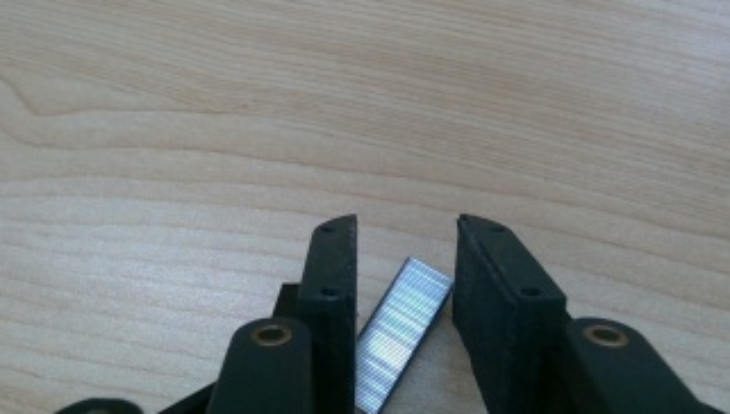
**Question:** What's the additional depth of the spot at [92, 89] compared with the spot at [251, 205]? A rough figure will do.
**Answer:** 2 cm.

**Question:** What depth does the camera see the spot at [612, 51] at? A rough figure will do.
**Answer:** 15 cm.

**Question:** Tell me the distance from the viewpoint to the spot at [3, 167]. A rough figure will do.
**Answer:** 14 cm.

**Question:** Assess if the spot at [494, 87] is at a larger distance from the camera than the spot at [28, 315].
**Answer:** Yep.

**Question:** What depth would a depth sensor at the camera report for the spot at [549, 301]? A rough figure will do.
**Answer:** 7 cm.

